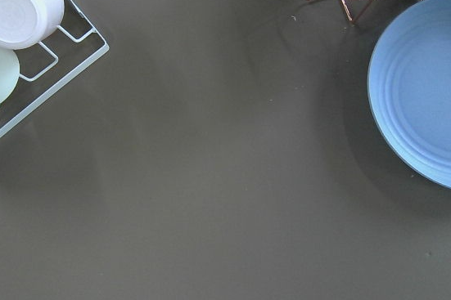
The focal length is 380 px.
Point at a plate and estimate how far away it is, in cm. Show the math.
Pixel: (410, 66)
Edges: (409, 7), (409, 165)
Size in pixels = 165 − 7 = 158 px
True size ≈ 17.7 cm
Depth = focal length × true size / size in pixels = 380 × 17.7 / 158 = 42.6 cm
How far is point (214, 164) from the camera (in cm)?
43.7
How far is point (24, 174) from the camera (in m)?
0.45
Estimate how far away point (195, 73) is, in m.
0.46
